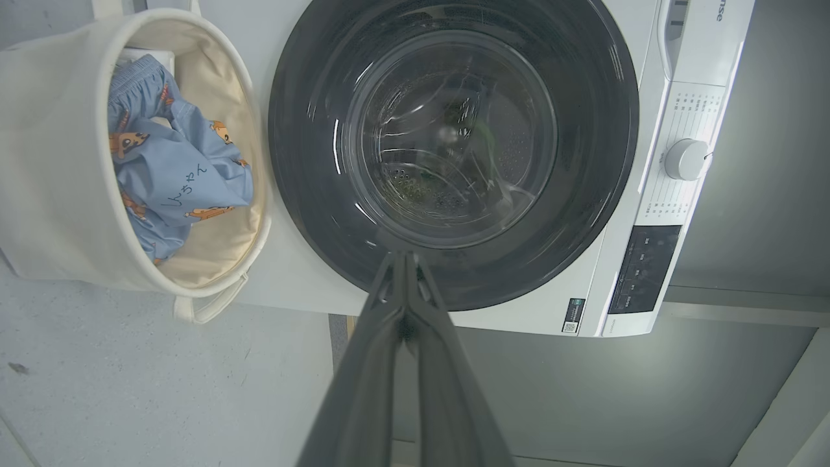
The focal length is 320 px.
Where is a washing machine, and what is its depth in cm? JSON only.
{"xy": [494, 127], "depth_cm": 44.9}
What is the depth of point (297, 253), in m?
0.549
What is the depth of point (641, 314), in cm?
49.2
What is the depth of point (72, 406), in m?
0.397
